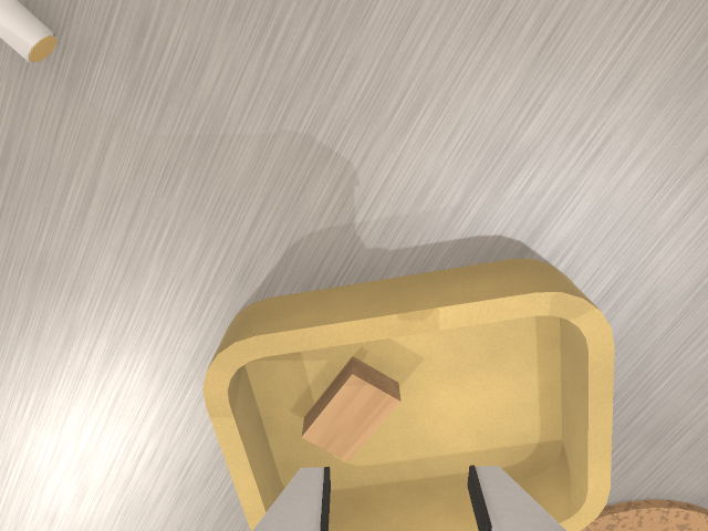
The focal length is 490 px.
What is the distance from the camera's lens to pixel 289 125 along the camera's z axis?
147 millimetres

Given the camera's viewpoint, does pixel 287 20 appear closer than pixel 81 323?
Yes

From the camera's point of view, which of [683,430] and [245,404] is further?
[683,430]

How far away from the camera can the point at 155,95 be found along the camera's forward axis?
0.144 m

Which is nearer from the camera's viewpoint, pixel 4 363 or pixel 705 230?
pixel 705 230

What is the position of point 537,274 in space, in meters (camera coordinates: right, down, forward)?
(0.056, 0.003, 0.151)

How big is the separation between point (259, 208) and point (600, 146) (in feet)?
0.351

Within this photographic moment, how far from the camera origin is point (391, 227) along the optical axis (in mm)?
159

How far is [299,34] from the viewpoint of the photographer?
138 mm

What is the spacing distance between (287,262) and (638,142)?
0.116 meters

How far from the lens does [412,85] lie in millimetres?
143

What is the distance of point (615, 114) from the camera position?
0.146 m

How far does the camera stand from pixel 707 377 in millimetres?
181

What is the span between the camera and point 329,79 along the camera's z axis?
142mm

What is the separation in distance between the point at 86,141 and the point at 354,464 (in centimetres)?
14.9

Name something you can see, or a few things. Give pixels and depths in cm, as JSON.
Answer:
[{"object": "block", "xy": [351, 409], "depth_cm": 17.0}, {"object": "tray", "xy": [447, 389], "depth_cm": 18.0}]

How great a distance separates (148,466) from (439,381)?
0.402ft

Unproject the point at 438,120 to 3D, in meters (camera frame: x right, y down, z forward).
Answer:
(0.025, -0.043, 0.146)
